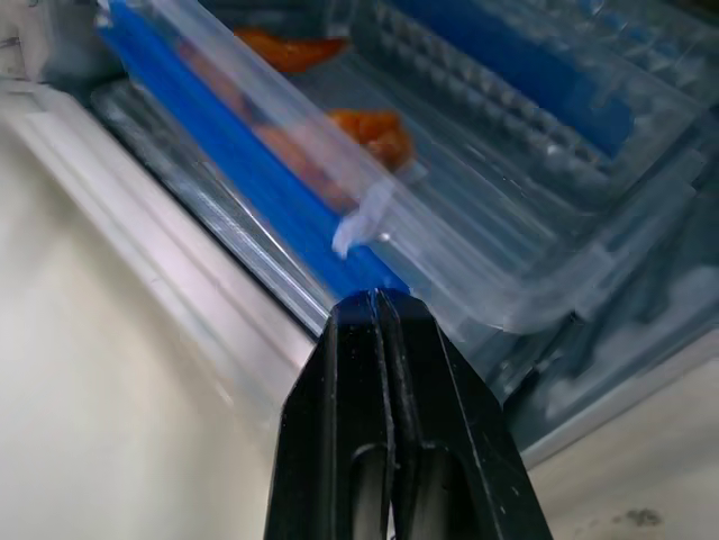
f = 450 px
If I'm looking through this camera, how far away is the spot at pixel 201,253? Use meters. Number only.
0.155
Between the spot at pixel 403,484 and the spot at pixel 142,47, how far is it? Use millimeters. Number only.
153
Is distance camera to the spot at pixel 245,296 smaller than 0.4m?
Yes
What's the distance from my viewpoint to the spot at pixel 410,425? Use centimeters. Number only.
5.9
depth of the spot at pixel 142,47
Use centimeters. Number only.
14.5
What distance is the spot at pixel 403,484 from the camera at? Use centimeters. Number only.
6.0
